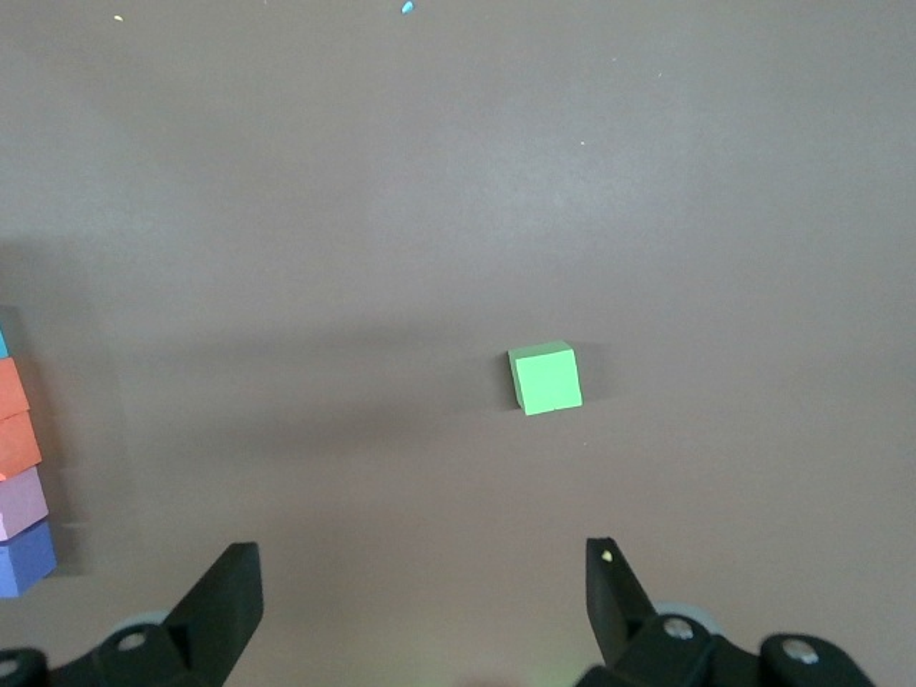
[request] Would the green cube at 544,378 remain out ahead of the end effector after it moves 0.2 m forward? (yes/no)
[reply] yes
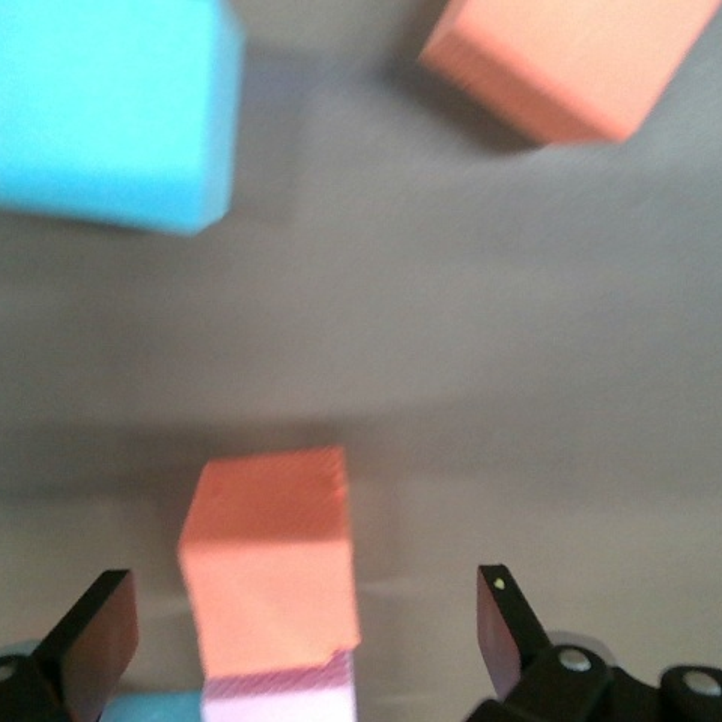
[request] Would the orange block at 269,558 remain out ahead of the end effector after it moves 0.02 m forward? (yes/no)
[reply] yes
